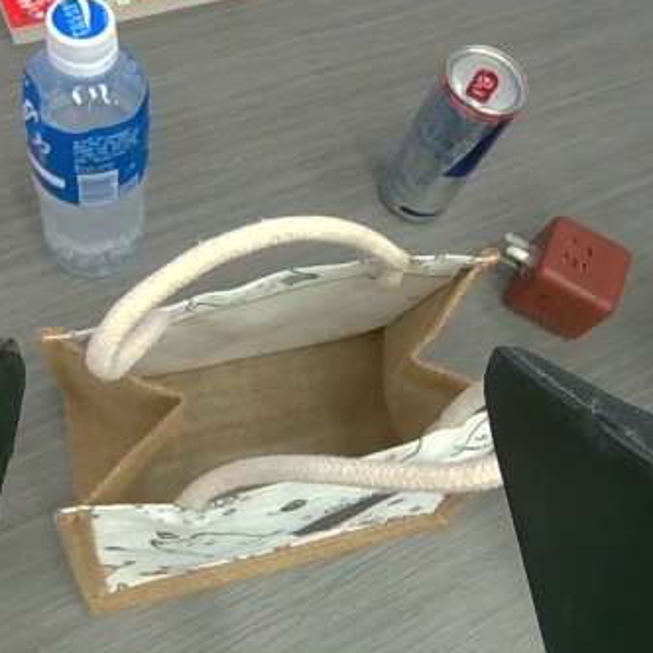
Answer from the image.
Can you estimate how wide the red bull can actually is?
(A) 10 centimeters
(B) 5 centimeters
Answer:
(B) 5 centimeters
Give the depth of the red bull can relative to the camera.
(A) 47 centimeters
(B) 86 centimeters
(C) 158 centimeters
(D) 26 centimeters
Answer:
(A) 47 centimeters
